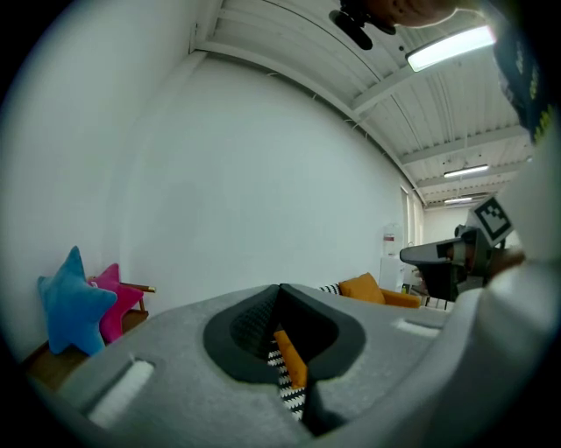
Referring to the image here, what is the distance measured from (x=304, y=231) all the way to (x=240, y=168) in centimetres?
64.6

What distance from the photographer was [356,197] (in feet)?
4.519

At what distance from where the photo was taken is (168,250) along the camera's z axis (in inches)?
23.23

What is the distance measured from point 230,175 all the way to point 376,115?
7.348ft

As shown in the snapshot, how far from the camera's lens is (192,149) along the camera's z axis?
2.184ft

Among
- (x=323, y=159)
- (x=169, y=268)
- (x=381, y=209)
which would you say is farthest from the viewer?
(x=381, y=209)

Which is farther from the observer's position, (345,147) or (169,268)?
(345,147)

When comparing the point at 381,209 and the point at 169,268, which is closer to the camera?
the point at 169,268

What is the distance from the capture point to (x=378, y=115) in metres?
1.354

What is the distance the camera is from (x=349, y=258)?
49.46 inches

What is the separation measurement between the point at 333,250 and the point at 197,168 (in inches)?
48.36

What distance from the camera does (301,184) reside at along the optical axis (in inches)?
40.24

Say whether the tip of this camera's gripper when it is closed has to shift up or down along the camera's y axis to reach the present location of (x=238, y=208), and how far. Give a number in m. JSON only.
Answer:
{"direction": "up", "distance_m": 0.139}

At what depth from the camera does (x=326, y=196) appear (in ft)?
3.746

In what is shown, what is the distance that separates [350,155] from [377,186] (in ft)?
2.409

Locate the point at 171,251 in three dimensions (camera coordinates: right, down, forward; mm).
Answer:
(-596, 160, 597)

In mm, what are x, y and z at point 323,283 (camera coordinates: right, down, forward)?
(385, 536, 1075)

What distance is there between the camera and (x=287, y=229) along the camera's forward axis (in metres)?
0.939

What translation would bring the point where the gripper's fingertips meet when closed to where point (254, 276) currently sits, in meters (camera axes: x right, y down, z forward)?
(-0.172, 0.293, 0.698)

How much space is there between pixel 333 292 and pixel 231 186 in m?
1.163

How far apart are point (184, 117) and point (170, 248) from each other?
853 mm

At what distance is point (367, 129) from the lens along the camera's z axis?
1.497m

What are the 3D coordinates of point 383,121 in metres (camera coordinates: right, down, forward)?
(1.605, -1.581, 1.433)

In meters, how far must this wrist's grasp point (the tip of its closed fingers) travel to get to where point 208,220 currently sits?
0.731

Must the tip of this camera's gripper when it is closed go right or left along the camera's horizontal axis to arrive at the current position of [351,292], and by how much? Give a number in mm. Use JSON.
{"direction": "right", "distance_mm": 609}

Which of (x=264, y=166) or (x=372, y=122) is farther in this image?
(x=372, y=122)

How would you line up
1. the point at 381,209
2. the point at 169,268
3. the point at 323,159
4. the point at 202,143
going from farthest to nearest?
the point at 381,209 → the point at 323,159 → the point at 202,143 → the point at 169,268
